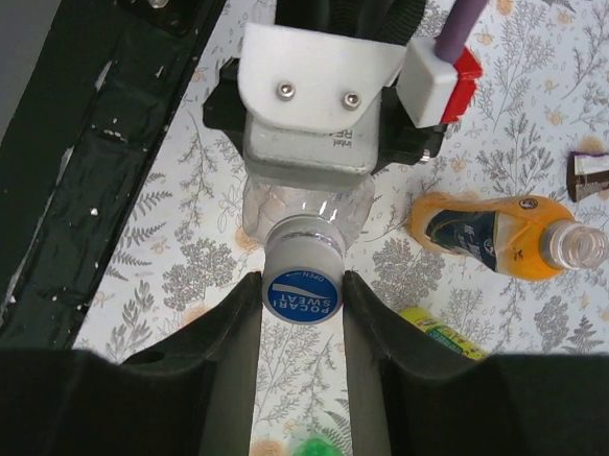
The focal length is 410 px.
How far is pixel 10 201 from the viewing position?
37.9cm

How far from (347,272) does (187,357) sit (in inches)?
3.07

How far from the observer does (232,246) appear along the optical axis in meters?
0.43

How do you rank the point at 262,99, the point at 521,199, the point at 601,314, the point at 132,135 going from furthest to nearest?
the point at 601,314, the point at 132,135, the point at 521,199, the point at 262,99

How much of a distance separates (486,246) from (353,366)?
258 mm

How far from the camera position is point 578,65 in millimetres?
489

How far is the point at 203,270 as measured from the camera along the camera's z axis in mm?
423

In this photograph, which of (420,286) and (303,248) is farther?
(420,286)

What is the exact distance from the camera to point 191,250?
1.373 ft

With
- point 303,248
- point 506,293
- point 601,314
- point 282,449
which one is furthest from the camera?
point 601,314

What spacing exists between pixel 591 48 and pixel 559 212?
13.21 inches

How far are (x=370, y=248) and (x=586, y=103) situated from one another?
1.076 feet

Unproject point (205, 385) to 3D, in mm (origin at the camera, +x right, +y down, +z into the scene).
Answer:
(-16, 25, 66)

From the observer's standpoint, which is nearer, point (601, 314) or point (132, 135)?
point (132, 135)

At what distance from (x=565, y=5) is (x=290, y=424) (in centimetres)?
58.3

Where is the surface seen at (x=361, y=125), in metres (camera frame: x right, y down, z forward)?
(0.018, -0.031, 0.126)

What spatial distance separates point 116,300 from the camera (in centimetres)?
40.8

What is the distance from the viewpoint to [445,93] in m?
0.11

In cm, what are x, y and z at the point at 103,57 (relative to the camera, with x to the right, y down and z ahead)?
(-18.8, -16.0, 38.3)

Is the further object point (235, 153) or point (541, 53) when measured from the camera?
point (541, 53)

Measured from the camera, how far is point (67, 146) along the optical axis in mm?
384

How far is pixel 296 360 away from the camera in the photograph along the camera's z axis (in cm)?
45.4

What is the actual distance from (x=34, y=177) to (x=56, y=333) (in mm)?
153
